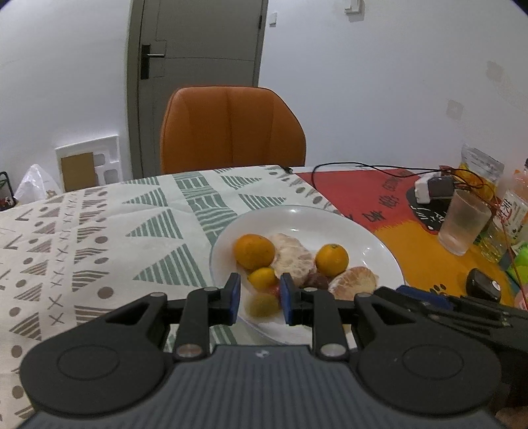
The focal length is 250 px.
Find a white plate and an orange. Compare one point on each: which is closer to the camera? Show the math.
White plate: pixel (316, 227), depth ≈ 31.5 cm
Orange: pixel (253, 250), depth ≈ 24.9 cm
Compare the depths: 24.9 < 31.5
Answer: orange
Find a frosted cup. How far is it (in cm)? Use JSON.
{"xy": [468, 215], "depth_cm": 30.4}
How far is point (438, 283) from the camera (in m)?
0.281
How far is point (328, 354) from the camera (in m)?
0.058
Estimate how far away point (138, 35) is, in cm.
101.4
